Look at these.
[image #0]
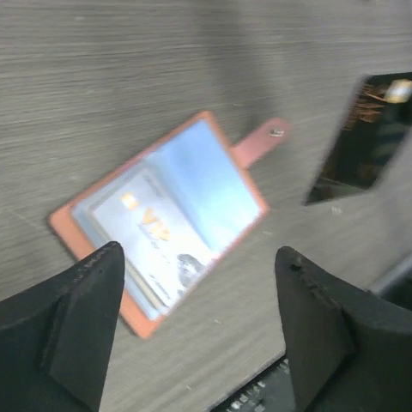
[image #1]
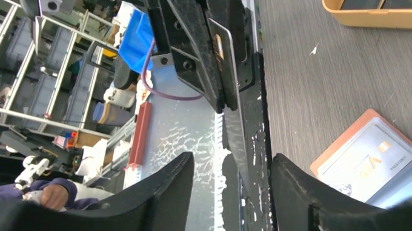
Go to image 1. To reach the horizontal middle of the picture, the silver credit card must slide left.
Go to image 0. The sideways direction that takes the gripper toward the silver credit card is left.
